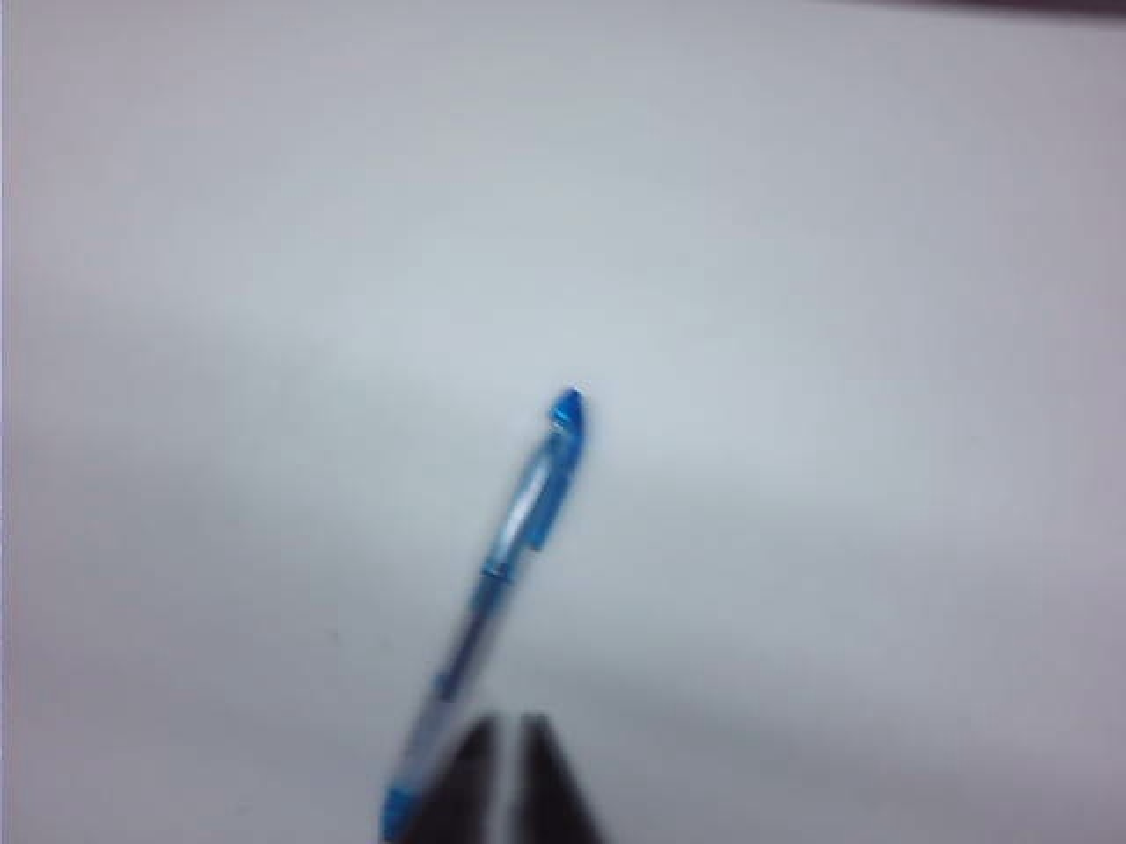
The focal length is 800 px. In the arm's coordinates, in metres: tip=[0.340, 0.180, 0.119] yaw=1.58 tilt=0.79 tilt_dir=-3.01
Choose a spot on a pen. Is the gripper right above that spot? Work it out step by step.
Pen: at (541, 491)
Where the gripper would land: (613, 654)
Offset right in the picture ~ -0.025 m
Offset up in the picture ~ 0.052 m
Picture right, in the arm's axes = (cos(yaw), sin(yaw)) = (cos(1.58), sin(1.58)) = (-0.009, 1.000)
Picture up, in the arm's axes = (-sin(yaw), cos(yaw)) = (-1.000, -0.009)
Move = offset right * picture right + offset up * picture up = -0.025 * (-0.009, 1.000) + 0.052 * (-1.000, -0.009) = (-0.052, -0.025) m
New position = tip + move = (0.340, 0.180) + (-0.052, -0.025) = (0.288, 0.155) m
Length of the move = sqrt((-0.052)**2 + (-0.025)**2) = 0.058 m
Lined up (within 0.02 m)? 0.058 >= 0.02, so no
